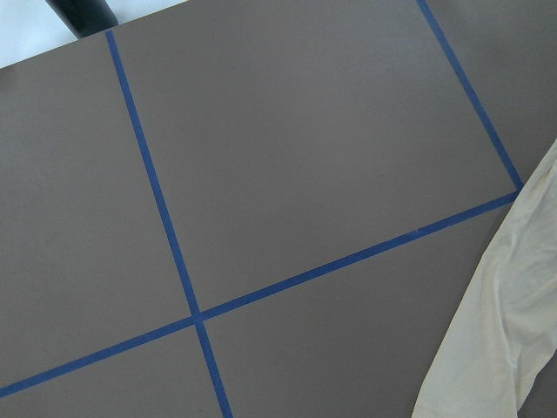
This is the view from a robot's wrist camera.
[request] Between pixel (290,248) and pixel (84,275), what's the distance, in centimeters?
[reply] About 24.4 centimeters.
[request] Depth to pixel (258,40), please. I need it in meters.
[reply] 0.532 meters, roughly.
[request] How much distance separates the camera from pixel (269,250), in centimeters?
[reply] Estimated at 47.1 centimeters.
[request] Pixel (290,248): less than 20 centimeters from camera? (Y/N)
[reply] N
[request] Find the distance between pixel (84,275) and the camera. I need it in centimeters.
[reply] 47.6 centimeters, roughly.
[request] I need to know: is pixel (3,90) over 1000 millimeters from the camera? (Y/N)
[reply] N
